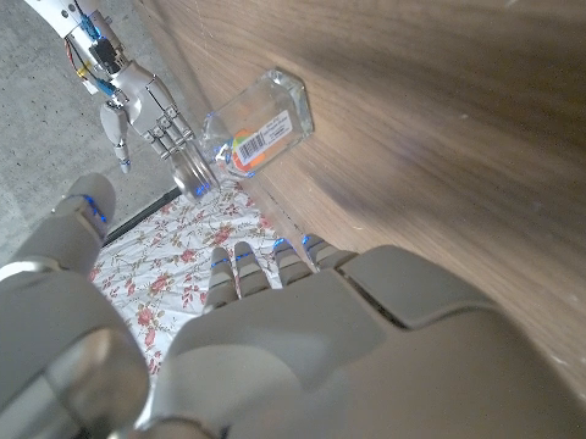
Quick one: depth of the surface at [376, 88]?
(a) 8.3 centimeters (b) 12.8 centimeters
(b) 12.8 centimeters
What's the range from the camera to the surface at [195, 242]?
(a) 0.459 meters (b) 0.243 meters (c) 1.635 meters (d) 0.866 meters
(d) 0.866 meters
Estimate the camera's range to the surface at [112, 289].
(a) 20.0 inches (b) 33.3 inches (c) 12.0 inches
(b) 33.3 inches
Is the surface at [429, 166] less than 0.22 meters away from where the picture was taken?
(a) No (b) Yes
(b) Yes
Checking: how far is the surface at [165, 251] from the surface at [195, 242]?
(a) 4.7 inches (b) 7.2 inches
(a) 4.7 inches
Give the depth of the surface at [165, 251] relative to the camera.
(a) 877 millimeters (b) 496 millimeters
(a) 877 millimeters
